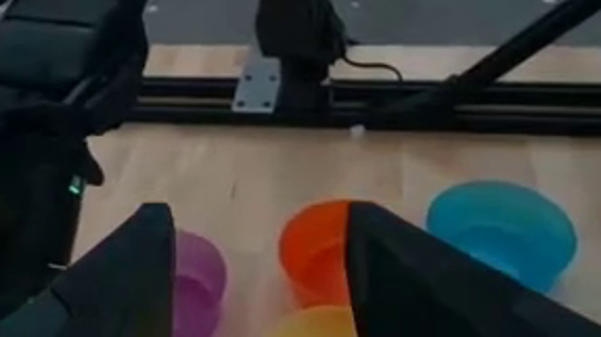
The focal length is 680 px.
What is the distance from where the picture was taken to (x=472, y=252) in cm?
64.4

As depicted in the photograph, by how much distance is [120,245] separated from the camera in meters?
0.086

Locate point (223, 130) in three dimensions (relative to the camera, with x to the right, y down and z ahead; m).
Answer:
(-0.094, -0.045, 0.801)

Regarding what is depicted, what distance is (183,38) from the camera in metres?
2.464

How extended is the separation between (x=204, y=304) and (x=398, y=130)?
320 millimetres

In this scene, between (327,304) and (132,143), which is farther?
(132,143)

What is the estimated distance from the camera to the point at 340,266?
24.87 inches

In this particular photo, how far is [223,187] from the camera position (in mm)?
725

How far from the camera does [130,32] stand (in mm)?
335

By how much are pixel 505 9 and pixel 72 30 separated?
96.41 inches

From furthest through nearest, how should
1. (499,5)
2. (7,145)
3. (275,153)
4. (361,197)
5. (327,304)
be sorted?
(499,5) > (275,153) > (361,197) > (327,304) > (7,145)

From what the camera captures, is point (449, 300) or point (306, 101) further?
point (306, 101)

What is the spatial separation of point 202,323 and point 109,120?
0.308 m

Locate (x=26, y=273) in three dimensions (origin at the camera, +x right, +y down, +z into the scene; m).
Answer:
(-0.120, 0.046, 0.286)

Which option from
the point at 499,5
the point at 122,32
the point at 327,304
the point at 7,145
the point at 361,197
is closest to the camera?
the point at 7,145

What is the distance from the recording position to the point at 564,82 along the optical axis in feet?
2.722

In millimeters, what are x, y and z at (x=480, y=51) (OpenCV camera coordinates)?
(225, -150, 890)

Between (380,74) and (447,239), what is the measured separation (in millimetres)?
270

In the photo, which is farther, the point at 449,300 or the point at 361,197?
the point at 361,197

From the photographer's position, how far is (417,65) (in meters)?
0.871

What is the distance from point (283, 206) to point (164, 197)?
0.127 m

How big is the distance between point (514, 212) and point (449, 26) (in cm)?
193.9

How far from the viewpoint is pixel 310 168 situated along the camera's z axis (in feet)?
2.433
